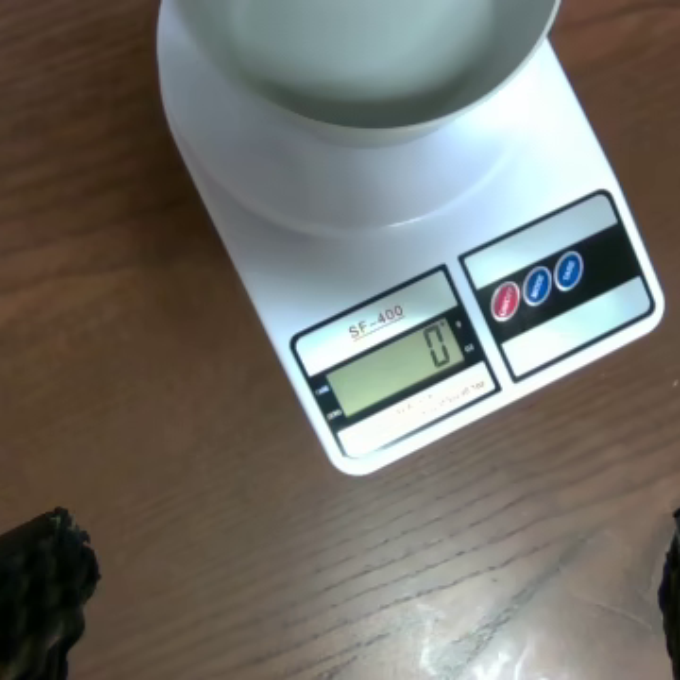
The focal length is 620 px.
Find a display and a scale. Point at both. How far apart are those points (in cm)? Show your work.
Display: pixel (422, 356), depth ≈ 24.1 cm
Scale: pixel (439, 254), depth ≈ 23.9 cm
Gap in the image plane ≈ 4.0 cm
Depth gap = 24.1 - 23.9 = 0.2 cm
Total distance = √(gap in the image plane² + depth gap²) = √(4.0² + 0.2²) = 4.0 cm
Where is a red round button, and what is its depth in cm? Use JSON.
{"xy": [505, 301], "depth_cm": 24.4}
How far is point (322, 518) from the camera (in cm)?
25.3
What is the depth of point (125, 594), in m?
0.247
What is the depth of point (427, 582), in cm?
25.5
